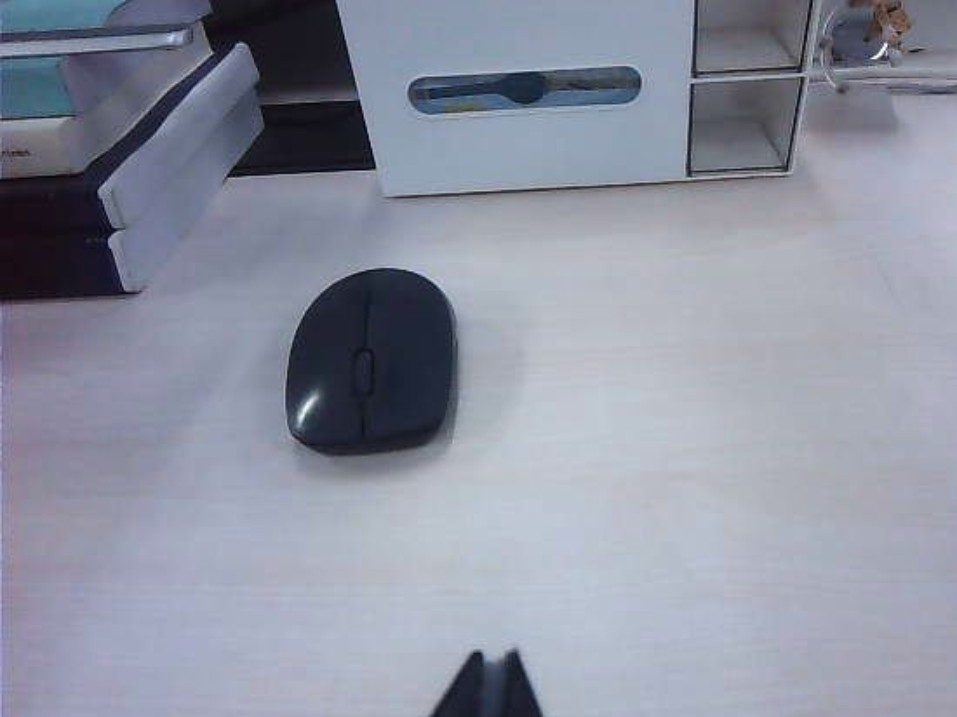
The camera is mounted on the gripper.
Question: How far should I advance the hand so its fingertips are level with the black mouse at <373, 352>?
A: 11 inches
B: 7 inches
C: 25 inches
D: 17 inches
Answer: B: 7 inches

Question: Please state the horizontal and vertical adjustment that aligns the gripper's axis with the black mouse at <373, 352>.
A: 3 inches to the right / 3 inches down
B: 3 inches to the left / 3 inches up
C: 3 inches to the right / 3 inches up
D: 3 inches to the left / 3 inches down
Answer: D: 3 inches to the left / 3 inches down

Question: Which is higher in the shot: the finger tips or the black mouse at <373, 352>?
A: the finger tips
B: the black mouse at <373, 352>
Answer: B: the black mouse at <373, 352>

